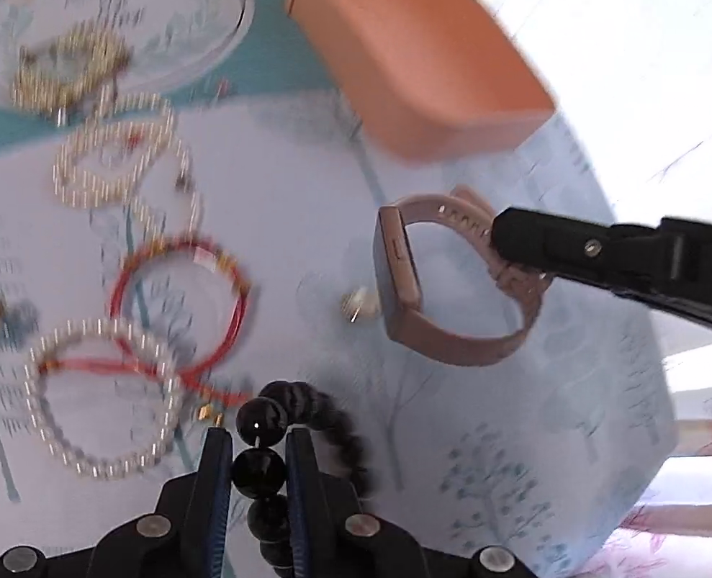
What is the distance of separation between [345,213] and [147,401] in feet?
0.414

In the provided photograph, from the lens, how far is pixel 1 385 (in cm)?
13.9

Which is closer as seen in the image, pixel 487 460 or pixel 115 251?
pixel 115 251

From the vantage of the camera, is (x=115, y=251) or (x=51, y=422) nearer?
(x=51, y=422)

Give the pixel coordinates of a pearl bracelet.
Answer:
(101, 404)

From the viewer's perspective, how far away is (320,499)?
0.274 ft

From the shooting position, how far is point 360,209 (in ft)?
0.716

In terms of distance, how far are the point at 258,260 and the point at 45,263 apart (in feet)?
0.321

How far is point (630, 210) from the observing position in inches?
14.57

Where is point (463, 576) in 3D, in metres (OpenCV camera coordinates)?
(0.022, 0.050, 0.066)

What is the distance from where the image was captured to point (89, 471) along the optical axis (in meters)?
0.144

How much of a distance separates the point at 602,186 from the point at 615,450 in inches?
7.43

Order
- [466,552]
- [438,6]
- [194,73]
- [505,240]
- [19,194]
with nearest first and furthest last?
[505,240]
[19,194]
[466,552]
[194,73]
[438,6]

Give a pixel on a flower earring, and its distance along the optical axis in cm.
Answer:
(2, 317), 14.7 cm

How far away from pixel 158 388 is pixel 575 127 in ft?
1.130

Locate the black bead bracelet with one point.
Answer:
(333, 427)

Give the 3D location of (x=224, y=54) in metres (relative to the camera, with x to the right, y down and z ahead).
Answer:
(-0.069, -0.138, 0.223)

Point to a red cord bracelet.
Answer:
[185,299]

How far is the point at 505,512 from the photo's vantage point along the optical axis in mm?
200

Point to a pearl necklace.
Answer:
(121, 155)

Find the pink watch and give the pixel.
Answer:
(397, 270)

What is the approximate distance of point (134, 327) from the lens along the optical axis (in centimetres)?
16.7

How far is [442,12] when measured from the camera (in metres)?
0.280
